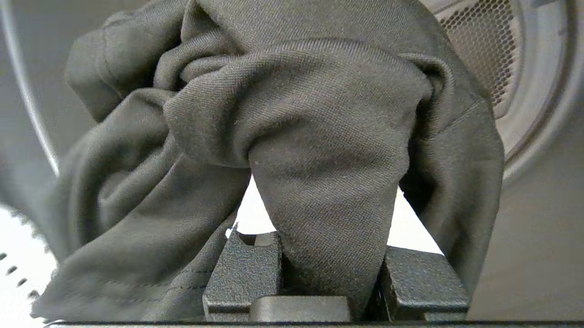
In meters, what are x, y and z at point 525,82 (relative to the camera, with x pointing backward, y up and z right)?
(-0.466, 0.134, 0.368)

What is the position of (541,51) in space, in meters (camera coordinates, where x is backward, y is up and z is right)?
(-0.443, 0.175, 0.374)

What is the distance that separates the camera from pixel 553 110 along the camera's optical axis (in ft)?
1.473

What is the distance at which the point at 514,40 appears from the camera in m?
0.451

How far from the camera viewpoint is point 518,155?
49.5 cm

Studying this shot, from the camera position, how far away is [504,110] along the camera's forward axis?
49.3 cm

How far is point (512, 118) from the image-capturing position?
49.1cm

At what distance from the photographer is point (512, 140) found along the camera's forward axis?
0.496 meters

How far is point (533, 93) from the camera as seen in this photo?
463 mm

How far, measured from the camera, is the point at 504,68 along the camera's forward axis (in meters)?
0.471

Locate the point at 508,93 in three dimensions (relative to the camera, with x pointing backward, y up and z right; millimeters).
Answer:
(-481, 121, 352)

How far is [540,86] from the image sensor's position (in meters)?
0.456
